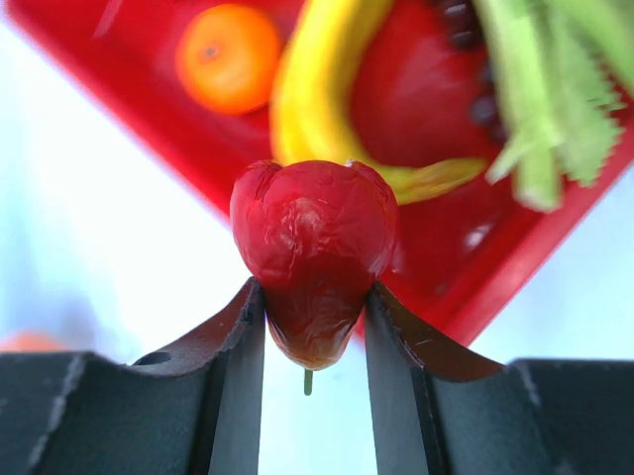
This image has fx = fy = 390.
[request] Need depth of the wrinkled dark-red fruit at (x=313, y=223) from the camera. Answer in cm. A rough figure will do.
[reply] 11
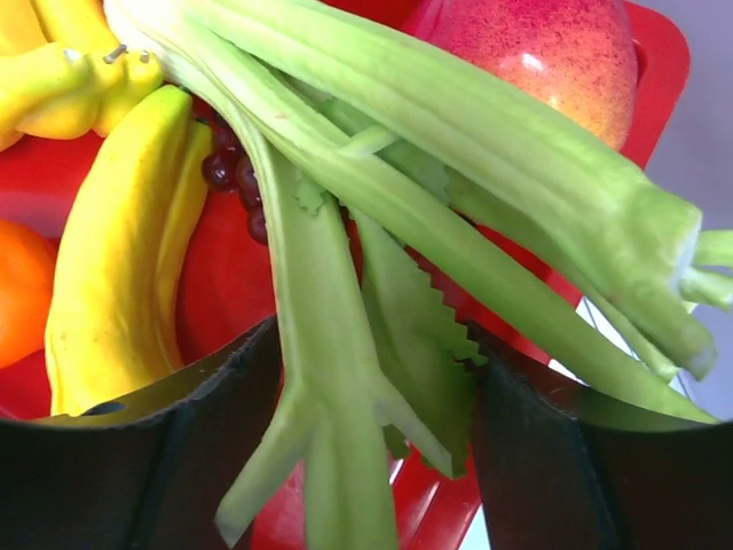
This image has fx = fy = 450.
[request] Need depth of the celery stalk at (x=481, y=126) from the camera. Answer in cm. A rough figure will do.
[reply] 9
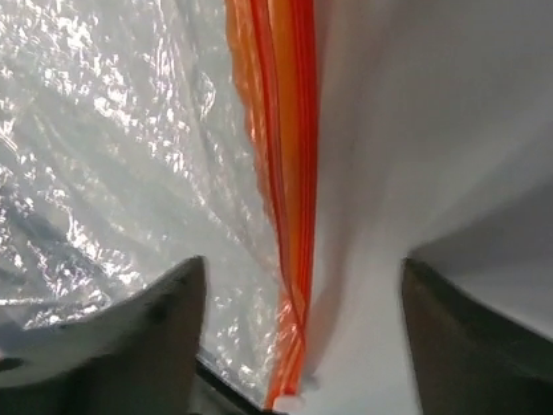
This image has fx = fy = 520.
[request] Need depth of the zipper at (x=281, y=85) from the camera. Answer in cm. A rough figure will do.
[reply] 11
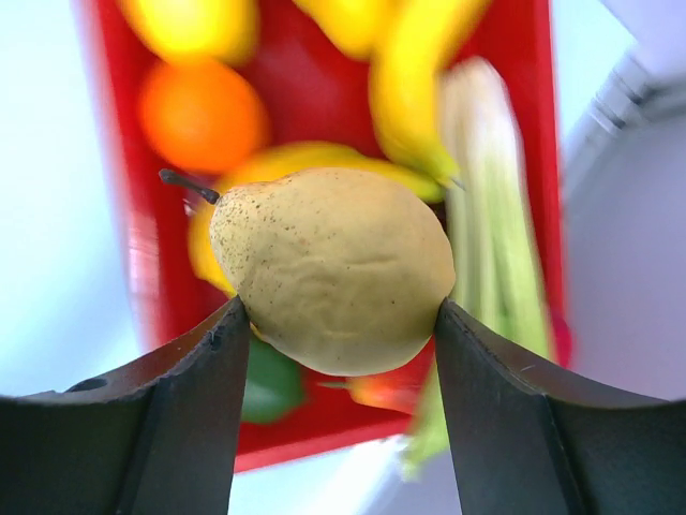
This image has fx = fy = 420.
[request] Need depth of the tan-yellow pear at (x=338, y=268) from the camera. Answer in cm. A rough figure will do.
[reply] 12
